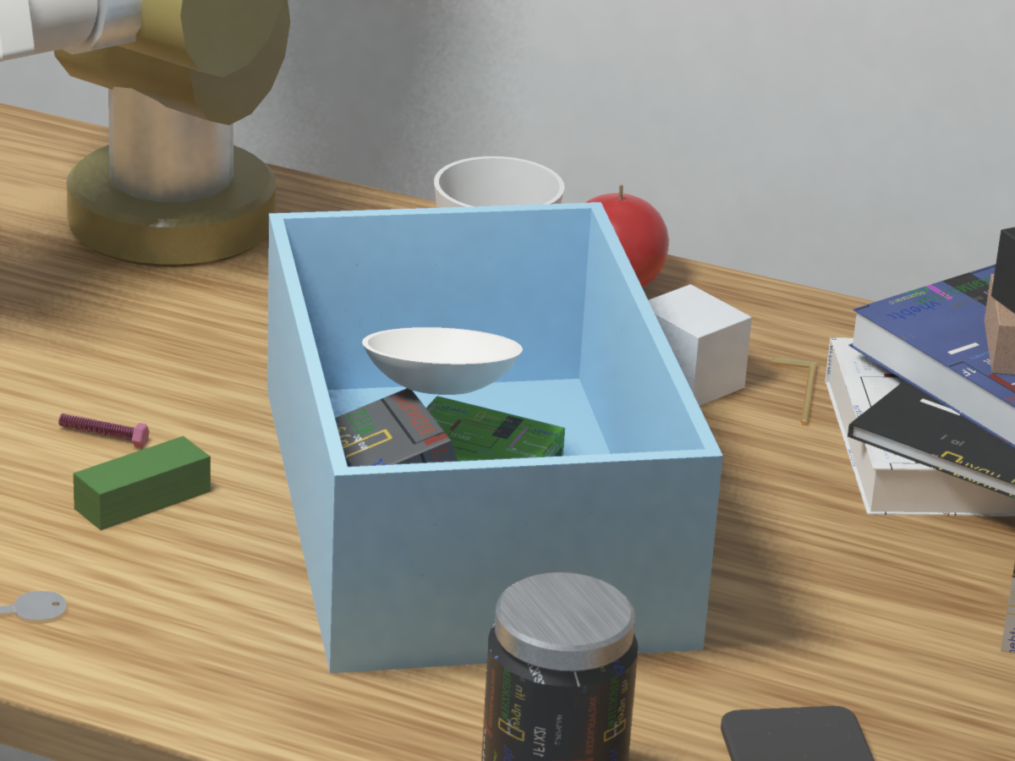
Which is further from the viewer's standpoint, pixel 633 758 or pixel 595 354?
pixel 595 354

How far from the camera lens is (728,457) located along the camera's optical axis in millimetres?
1701

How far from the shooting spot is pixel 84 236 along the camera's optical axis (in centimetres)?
189.3

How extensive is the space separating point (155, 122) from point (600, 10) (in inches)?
17.28

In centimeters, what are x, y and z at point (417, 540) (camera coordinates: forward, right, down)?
(145.6, -4.6, 8.2)

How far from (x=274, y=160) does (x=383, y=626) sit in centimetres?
91.9

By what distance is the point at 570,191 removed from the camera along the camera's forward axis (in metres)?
2.239

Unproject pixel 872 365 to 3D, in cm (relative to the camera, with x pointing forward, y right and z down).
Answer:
(174.5, 22.3, -0.9)

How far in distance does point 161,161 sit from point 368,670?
0.506 m

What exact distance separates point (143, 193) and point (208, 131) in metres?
0.061

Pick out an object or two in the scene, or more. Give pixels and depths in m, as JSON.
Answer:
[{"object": "hex key", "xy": [809, 385], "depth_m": 1.777}, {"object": "block", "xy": [705, 341], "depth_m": 1.732}]

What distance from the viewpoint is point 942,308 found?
5.708ft

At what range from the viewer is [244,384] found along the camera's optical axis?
1.749 metres

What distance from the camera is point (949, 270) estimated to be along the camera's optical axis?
2.142 metres

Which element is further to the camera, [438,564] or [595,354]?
[595,354]

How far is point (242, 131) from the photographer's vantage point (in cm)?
233.5

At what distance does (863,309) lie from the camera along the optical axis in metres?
1.734

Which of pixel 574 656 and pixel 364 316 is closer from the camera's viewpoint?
pixel 574 656
